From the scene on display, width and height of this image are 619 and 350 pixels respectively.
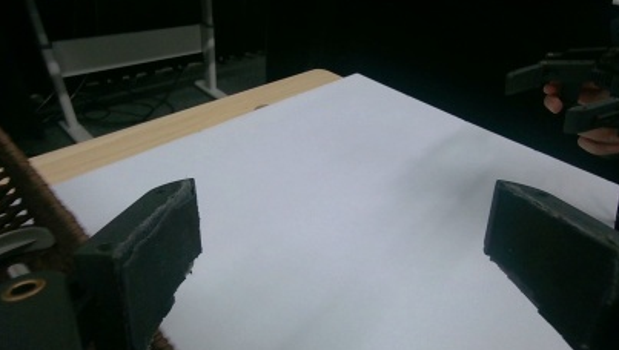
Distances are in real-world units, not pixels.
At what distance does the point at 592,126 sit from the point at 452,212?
0.544 feet

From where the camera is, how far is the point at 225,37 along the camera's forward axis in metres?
2.245

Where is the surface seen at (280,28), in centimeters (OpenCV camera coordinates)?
(-15.0, -75.7, 171.6)

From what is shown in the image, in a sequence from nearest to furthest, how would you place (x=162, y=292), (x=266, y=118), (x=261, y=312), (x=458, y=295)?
(x=162, y=292) → (x=261, y=312) → (x=458, y=295) → (x=266, y=118)

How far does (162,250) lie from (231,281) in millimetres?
250

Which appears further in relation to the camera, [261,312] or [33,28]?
[33,28]

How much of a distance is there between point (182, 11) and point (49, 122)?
93.4cm

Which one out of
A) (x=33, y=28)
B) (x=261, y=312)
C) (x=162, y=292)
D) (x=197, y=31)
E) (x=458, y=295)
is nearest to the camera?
(x=162, y=292)

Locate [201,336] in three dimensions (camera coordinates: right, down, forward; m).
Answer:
(-0.085, 0.128, 0.264)

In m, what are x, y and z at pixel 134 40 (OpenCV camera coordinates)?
(-0.847, -0.651, 1.611)

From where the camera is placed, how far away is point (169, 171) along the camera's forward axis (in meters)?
0.411

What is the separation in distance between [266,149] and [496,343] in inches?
13.44

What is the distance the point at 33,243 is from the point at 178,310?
13.8 cm

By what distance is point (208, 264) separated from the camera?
315 millimetres

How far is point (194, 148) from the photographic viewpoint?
1.480ft

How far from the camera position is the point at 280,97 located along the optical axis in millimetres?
677

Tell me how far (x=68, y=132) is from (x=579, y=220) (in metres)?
1.815

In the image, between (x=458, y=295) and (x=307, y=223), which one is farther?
(x=307, y=223)

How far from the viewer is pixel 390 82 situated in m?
1.242

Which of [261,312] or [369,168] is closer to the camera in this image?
[261,312]

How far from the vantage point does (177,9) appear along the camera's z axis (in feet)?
6.283

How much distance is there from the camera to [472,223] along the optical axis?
405 mm

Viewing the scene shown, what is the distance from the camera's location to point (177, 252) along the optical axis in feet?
0.261
